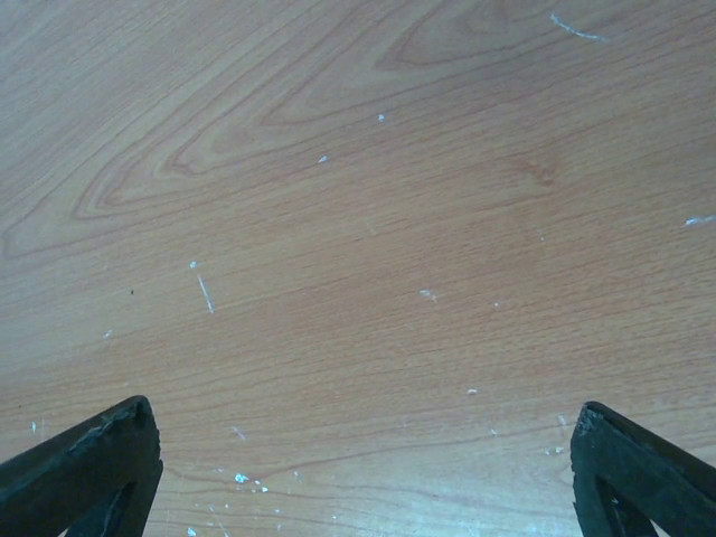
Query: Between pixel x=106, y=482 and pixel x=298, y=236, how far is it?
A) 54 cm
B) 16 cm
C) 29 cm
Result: B
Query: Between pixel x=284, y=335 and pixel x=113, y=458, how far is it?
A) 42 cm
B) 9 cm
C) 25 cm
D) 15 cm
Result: D
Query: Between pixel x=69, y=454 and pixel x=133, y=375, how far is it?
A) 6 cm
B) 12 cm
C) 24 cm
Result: C
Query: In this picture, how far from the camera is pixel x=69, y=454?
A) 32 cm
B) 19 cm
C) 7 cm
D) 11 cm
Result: C
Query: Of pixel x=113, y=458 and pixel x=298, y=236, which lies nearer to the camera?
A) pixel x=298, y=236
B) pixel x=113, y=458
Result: B
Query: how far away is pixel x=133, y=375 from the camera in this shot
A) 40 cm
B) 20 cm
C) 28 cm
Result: C
